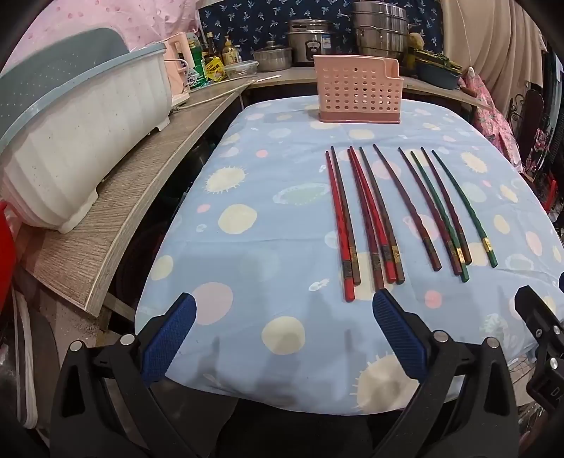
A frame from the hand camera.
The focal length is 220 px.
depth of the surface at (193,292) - 199 mm
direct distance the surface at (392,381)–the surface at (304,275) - 125 mm
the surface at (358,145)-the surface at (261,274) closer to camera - the surface at (261,274)
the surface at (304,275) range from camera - 198 mm
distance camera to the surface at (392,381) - 122 mm
